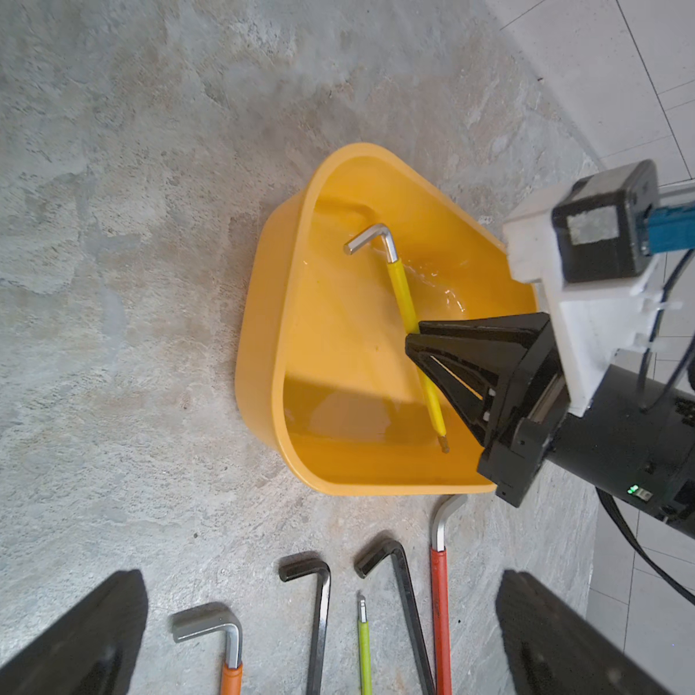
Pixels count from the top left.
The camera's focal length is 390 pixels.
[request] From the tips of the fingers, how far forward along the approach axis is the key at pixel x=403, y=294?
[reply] ~19.7 cm
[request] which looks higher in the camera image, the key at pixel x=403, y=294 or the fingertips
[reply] the key at pixel x=403, y=294
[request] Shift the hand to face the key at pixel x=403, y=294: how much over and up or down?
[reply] 5.6 cm to the right and 0.7 cm up
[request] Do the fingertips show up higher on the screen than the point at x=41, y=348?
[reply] no
